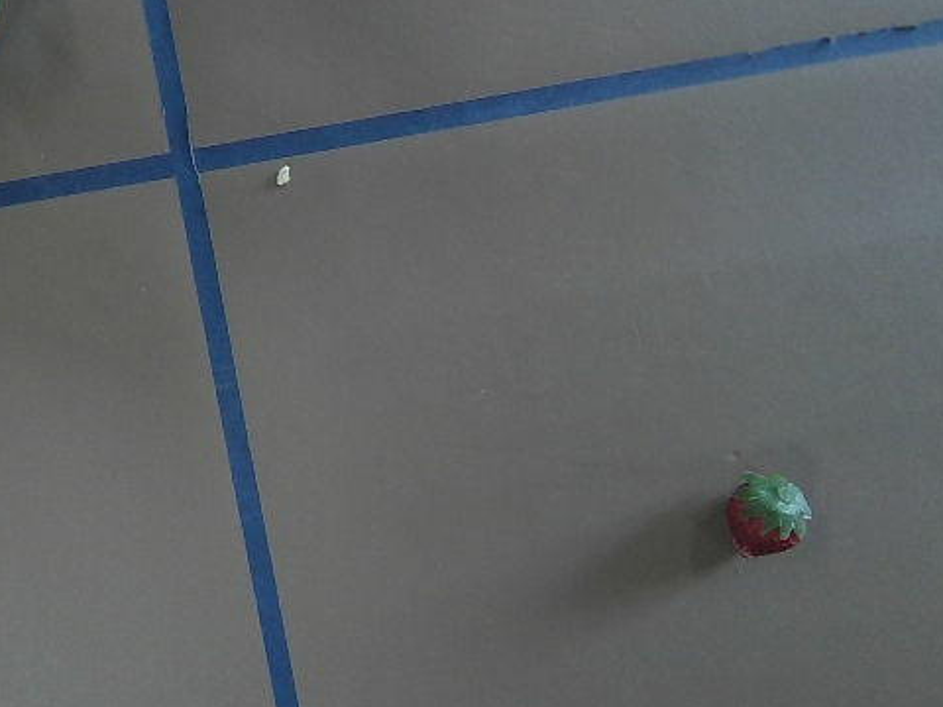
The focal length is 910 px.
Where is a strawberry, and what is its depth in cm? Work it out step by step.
Location: (769, 507)
Edges: (769, 476), (769, 552)
Span in pixels = 552 - 476 = 76 px
True span: about 3.0 cm
Depth = focal length * true span / span in pixels = 910 * 3.0 / 76 = 35.9 cm
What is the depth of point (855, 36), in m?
0.367
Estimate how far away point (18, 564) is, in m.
0.389
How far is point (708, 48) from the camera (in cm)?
36.8
